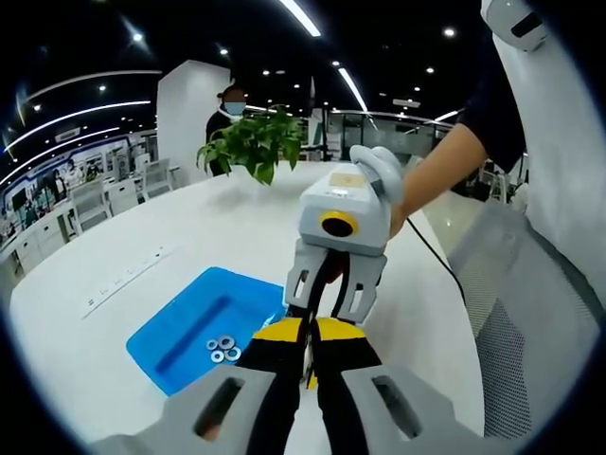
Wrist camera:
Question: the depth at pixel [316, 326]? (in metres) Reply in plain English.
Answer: Around 0.101 m.

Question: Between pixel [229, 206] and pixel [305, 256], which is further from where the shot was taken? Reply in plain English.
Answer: Pixel [229, 206] sits farther back.

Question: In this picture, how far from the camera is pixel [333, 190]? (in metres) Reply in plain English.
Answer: The camera is 0.131 m from pixel [333, 190].

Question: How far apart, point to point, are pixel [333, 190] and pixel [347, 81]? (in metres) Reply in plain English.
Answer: 5.146 m or so.

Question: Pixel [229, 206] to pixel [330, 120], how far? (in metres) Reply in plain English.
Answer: Roughly 5.785 m in a straight line.

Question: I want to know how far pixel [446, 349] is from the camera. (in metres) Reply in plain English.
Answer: Roughly 0.167 m.

